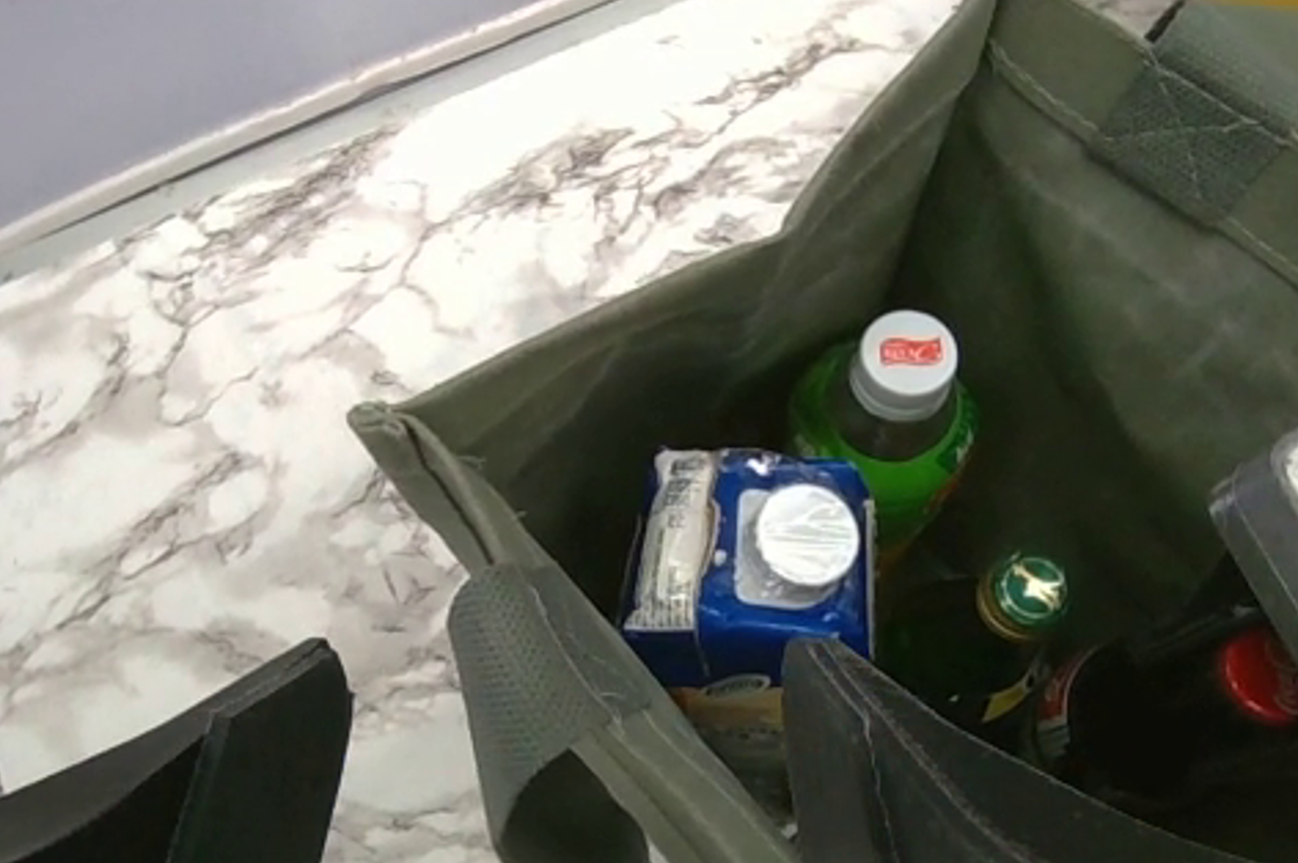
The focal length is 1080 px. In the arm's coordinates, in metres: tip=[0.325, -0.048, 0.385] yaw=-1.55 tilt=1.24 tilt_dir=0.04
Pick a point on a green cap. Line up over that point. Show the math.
Green cap: pixel (1024, 592)
Going straight down, the gripper lands at: (602, 743)
Offset right in the image ~ 0.123 m
Offset up in the image ~ 0.061 m
Image right, in the arm's axes = (cos(yaw), sin(yaw)) = (cos(-1.55), sin(-1.55)) = (0.021, -1.000)
Image up, in the arm's axes = (-sin(yaw), cos(yaw)) = (1.000, 0.021)
Move = offset right * image right + offset up * image up = 0.123 * (0.021, -1.000) + 0.061 * (1.000, 0.021) = (0.064, -0.122) m
New position = tip + move = (0.325, -0.048) + (0.064, -0.122) = (0.389, -0.170) m
Length of the move = sqrt(0.064**2 + (-0.122)**2) = 0.138 m
Lined up already (within 0.02 m)? 0.138 >= 0.02, so no
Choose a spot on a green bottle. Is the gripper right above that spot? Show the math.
Green bottle: pixel (963, 647)
Going straight down, the gripper lands at: (602, 743)
Offset right in the image ~ 0.115 m
Offset up in the image ~ 0.057 m
Image right, in the arm's axes = (cos(yaw), sin(yaw)) = (cos(-1.55), sin(-1.55)) = (0.021, -1.000)
Image up, in the arm's axes = (-sin(yaw), cos(yaw)) = (1.000, 0.021)
Move = offset right * image right + offset up * image up = 0.115 * (0.021, -1.000) + 0.057 * (1.000, 0.021) = (0.059, -0.114) m
New position = tip + move = (0.325, -0.048) + (0.059, -0.114) = (0.384, -0.162) m
Length of the move = sqrt(0.059**2 + (-0.114)**2) = 0.128 m
Lined up (within 0.02 m)? 0.128 >= 0.02, so no
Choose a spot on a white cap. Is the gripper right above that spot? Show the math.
White cap: pixel (908, 358)
Going straight down, the gripper lands at: (602, 743)
Offset right in the image ~ 0.088 m
Offset up in the image ~ 0.125 m
Image right, in the arm's axes = (cos(yaw), sin(yaw)) = (cos(-1.55), sin(-1.55)) = (0.021, -1.000)
Image up, in the arm's axes = (-sin(yaw), cos(yaw)) = (1.000, 0.021)
Move = offset right * image right + offset up * image up = 0.088 * (0.021, -1.000) + 0.125 * (1.000, 0.021) = (0.127, -0.085) m
New position = tip + move = (0.325, -0.048) + (0.127, -0.085) = (0.452, -0.133) m
Length of the move = sqrt(0.127**2 + (-0.085)**2) = 0.153 m
Lined up (within 0.02 m)? 0.153 >= 0.02, so no
